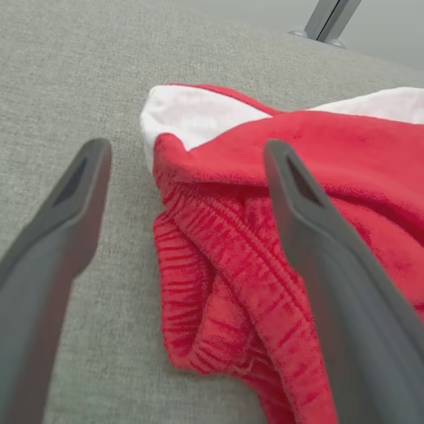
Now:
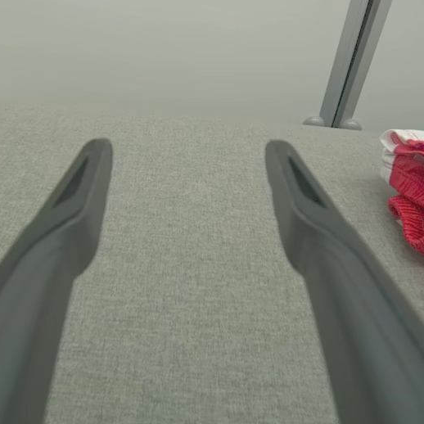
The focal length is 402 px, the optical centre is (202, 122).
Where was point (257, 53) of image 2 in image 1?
out of view
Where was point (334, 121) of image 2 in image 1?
[320, 35]
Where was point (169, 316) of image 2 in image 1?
[98, 276]
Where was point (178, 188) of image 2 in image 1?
[134, 91]
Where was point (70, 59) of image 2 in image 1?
out of view
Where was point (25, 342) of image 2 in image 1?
on the gripper
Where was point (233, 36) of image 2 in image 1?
out of view
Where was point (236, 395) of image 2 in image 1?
[181, 405]
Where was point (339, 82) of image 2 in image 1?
out of view
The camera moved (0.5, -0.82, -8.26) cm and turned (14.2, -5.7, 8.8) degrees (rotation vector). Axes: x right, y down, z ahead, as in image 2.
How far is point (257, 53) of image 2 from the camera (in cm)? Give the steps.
In image 1: out of view, so can't triangulate
Depth ≈ 69.8 cm
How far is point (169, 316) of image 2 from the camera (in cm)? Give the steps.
In image 1: (98, 276)
Lens distortion: small
Without the rotation = (98, 276) rotated by (-14.2, 5.7, -8.8) degrees = (164, 414)
Disparity in y = 414 - 316 = 98 px
Pixels from centre = 414 - 122 = 292 px
Depth = (focal length * move down - pixels from centre * move ahead) / disparity = (402 * (-0.82) - 292 * (-8.26)) / 98 = (-329.64 - (-2411.92)) / 98 = 2082.28 / 98 = 21.2 cm
